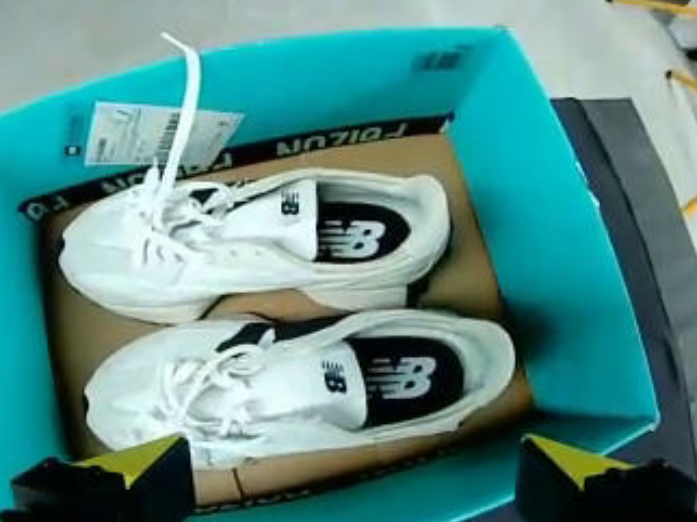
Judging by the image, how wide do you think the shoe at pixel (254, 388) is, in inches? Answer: 3.0
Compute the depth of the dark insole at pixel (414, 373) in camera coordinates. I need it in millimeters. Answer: 308
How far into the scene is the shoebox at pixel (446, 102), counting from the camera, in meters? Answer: 0.357
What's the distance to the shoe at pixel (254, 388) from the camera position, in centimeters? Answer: 25.6
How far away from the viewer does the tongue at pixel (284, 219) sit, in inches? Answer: 10.6
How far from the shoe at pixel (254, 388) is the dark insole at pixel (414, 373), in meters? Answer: 0.113
